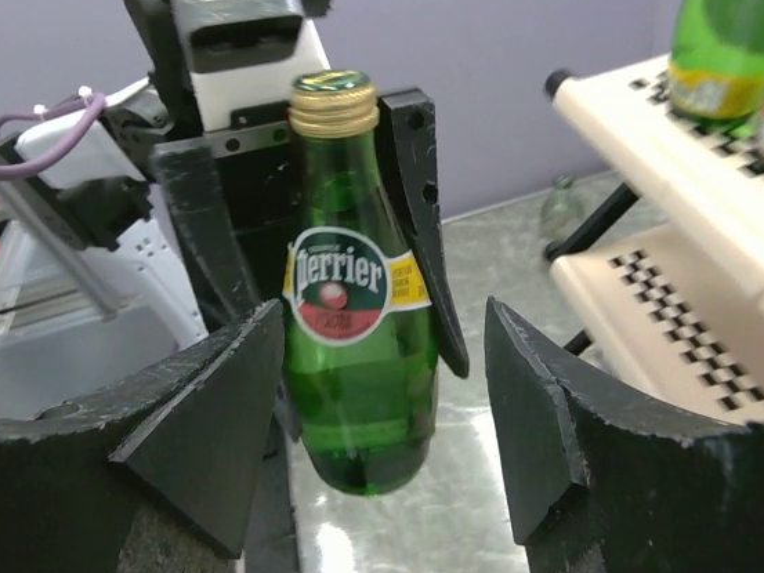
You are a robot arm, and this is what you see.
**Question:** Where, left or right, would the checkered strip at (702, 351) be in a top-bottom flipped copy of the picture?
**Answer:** Right

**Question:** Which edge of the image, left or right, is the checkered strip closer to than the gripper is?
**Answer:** Right

